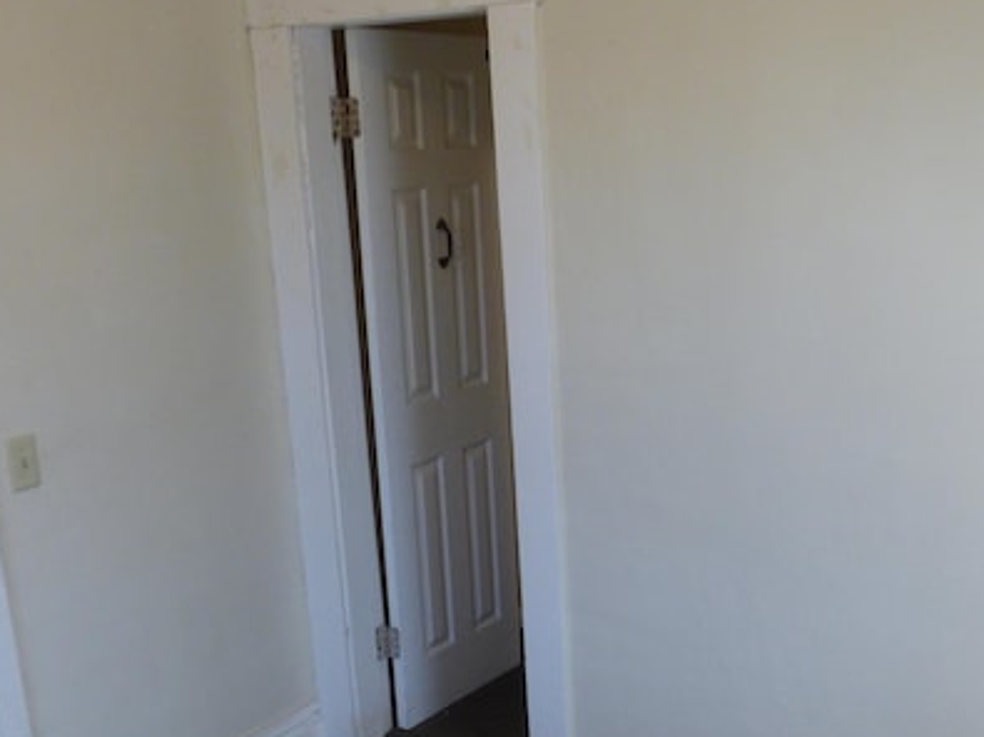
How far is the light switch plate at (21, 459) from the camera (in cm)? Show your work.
Endpoints: (21, 434), (27, 491)
Physical size ≈ 12.3 cm
Apparent size = √((27 - 21)² + (491 - 434)²) = 57 px
Focal length ≈ 1340 px
Distance from the camera = focal length · physical size / apparent size = 1340 · 12.3 / 57 = 289.2 cm
